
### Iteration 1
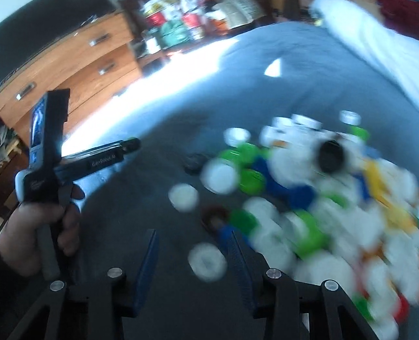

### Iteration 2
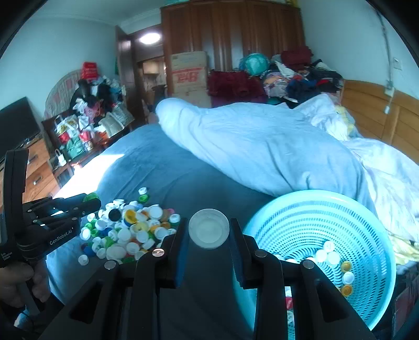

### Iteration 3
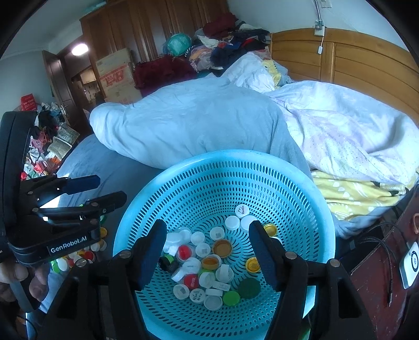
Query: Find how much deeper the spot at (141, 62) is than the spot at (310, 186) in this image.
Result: 1202mm
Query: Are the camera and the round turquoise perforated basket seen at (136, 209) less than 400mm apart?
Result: yep
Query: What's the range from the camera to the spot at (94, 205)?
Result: 123mm
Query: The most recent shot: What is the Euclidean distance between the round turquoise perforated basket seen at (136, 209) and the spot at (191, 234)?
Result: 131mm
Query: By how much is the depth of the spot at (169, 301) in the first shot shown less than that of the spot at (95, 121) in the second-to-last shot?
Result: 1293mm
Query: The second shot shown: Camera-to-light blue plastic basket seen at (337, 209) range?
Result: 291mm
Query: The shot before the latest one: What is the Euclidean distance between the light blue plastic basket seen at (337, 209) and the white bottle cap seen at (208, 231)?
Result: 369mm
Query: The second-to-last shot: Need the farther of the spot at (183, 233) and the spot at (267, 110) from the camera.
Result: the spot at (267, 110)
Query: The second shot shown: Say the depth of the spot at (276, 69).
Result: 1331mm
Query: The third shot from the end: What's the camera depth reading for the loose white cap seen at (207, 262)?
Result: 171mm
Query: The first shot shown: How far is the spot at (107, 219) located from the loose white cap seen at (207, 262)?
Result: 144mm
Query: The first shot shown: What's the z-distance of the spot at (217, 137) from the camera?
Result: 295mm
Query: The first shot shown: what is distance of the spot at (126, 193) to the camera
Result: 252mm
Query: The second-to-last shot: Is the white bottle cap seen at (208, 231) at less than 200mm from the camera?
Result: yep
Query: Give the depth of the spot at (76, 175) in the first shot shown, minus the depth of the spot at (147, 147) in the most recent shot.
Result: -453mm
